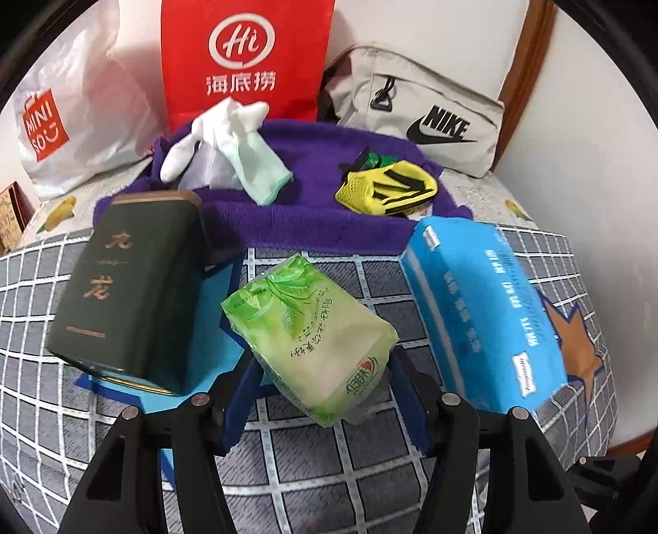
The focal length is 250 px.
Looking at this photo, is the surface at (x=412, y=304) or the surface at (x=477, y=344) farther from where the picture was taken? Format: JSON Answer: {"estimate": "surface at (x=412, y=304)"}
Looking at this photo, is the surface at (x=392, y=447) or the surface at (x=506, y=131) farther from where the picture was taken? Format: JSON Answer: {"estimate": "surface at (x=506, y=131)"}
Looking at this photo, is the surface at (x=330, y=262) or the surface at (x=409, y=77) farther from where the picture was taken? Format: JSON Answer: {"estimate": "surface at (x=409, y=77)"}
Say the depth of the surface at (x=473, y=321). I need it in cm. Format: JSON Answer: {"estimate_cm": 13.2}
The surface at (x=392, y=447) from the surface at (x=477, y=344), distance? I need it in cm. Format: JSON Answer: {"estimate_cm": 8.2}
